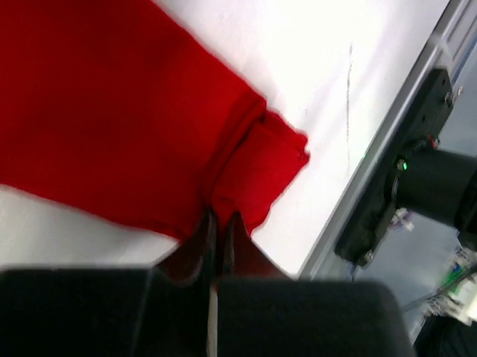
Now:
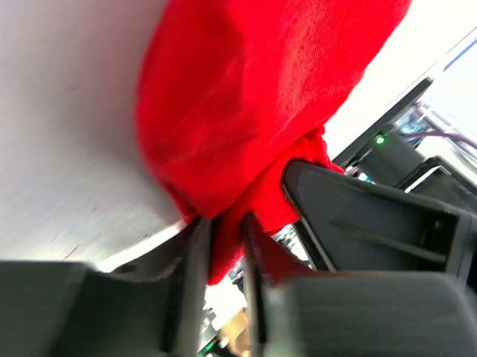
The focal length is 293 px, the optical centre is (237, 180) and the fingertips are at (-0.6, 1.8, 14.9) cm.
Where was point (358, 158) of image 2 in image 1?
[390, 195]
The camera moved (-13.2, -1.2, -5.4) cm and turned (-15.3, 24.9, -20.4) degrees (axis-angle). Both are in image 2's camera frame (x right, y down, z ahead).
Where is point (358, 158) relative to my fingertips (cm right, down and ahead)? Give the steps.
In image 1: (390, 195)
Lens distortion: small
Without the rotation = (390, 195) rotated by (15.3, -24.9, 20.4) degrees = (253, 145)
Parallax in x = 253 - 358 = -105 px
Pixels from centre = 253 - 237 = 16 px
Depth = (focal length * move right - pixels from centre * move ahead) / parallax = (293 * (-13.2) - 16 * (-5.4)) / (-105) = (-3867.6 - (-86.4)) / (-105) = -3781.2 / (-105) = 36.0 cm
Right of the camera = (x - centre x) * depth / focal length = (358 - 237) * 36.0 / 293 = 14.9 cm
Down from the camera = (y - centre y) * depth / focal length = (158 - 180) * 36.0 / 293 = -2.7 cm
Offset = (right, down, depth) - fingertips = (14.9, -2.7, 36.0) - (-0.6, 1.8, 14.9) = (15.5, -4.5, 21.1) cm
Is that point where the fingertips would close? no
